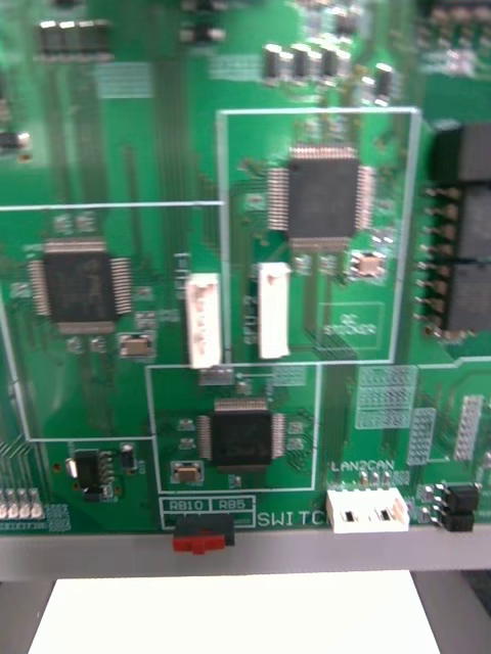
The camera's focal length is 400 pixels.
### How far is the spot at pixel <113, 559> from me, looking through this camera? A rough figure will do.
From the viewpoint of this photo, the spot at pixel <113, 559> is 7 cm away.

### Estimate depth: the board located at <246, 306>. A rough figure will do.
The board located at <246, 306> is at a depth of 6 cm.

### Can you tell how far the spot at pixel <71, 390> is from the camera? A rough figure will do.
The spot at pixel <71, 390> is at a depth of 6 cm.

